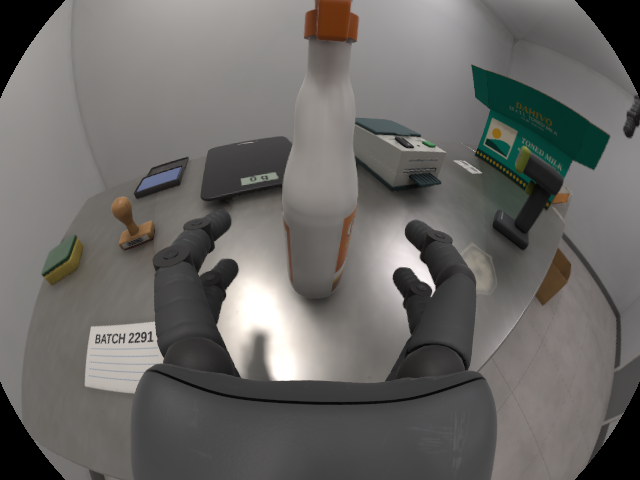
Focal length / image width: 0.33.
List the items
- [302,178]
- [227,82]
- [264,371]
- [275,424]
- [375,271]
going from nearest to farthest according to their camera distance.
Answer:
[275,424], [302,178], [264,371], [375,271], [227,82]

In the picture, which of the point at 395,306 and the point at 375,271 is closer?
the point at 395,306

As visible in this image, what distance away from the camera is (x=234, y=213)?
0.286 metres

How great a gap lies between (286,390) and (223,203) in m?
0.320

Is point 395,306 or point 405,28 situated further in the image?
point 405,28

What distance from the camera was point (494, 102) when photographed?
0.458 metres

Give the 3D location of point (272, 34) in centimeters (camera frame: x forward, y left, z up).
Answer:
(101.0, 35.4, 153.3)

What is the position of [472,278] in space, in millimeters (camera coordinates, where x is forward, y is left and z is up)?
(69, -62, -16)

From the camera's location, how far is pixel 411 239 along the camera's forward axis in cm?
12.0

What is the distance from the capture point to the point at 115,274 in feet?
0.619

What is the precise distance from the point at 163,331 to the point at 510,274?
1.260ft

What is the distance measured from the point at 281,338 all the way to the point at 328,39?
20.8 centimetres

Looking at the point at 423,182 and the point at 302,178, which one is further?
the point at 423,182

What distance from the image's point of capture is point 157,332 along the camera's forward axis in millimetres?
41

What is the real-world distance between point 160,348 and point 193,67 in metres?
1.809

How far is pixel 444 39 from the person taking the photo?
129.3cm

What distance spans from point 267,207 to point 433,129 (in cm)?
281.7

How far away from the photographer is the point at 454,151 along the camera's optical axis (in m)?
0.628

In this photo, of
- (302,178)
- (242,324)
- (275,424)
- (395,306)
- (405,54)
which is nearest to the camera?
(275,424)

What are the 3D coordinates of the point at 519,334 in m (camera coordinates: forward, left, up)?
(0.890, -1.392, -0.659)

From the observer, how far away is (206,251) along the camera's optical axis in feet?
0.307

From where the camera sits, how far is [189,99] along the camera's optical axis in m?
1.127

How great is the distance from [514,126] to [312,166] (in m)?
0.853
